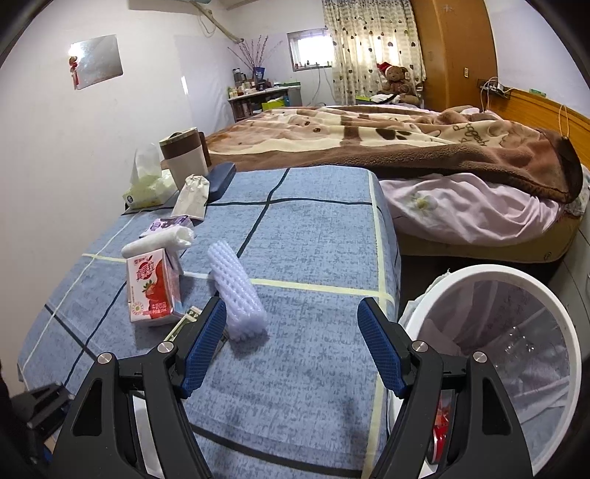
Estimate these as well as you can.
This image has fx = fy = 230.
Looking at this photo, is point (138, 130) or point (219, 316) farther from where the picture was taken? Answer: Point (138, 130)
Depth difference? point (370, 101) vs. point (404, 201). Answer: 1371 mm
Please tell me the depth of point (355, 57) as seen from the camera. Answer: 1733 mm
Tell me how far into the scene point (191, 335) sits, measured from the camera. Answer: 80 mm
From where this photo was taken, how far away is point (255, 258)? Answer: 253 mm
